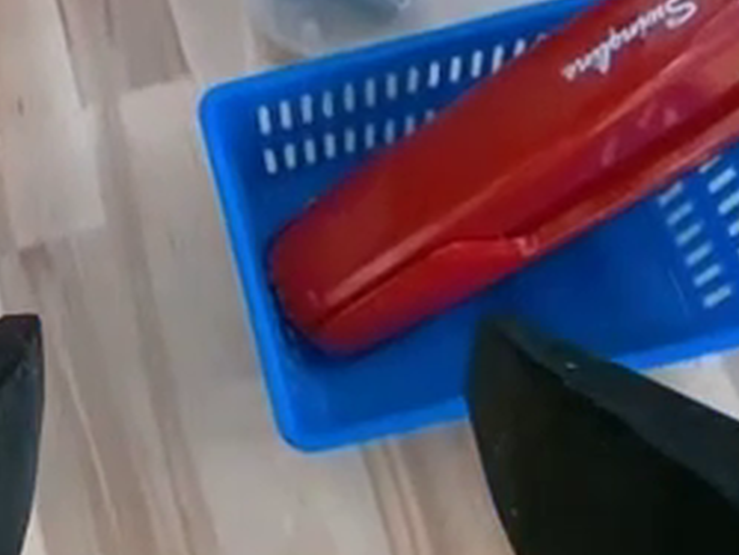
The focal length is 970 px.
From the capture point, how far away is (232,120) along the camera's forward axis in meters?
0.30

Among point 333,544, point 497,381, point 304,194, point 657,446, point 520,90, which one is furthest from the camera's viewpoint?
point 304,194

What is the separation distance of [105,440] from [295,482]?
0.208ft

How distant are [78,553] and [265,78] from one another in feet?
0.53

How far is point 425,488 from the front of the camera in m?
0.32

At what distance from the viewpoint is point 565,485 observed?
0.302 feet

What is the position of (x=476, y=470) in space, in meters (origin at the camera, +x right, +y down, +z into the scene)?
(0.031, 0.059, 0.321)

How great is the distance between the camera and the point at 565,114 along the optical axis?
0.24 meters

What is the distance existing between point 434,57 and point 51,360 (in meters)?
0.16

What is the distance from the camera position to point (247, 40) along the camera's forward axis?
363mm

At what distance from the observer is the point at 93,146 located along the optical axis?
34.6 centimetres

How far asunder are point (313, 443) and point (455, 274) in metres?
0.06

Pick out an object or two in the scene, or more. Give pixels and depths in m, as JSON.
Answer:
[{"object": "blue tray", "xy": [434, 363], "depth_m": 0.320}, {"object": "red stapler", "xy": [577, 126], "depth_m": 0.244}]

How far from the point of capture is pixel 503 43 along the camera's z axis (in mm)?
301

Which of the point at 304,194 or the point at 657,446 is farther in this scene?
the point at 304,194

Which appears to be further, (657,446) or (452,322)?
(452,322)

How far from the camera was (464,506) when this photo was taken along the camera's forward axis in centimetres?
31.7

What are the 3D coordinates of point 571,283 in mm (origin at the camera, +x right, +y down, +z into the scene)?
(63, 1, 335)
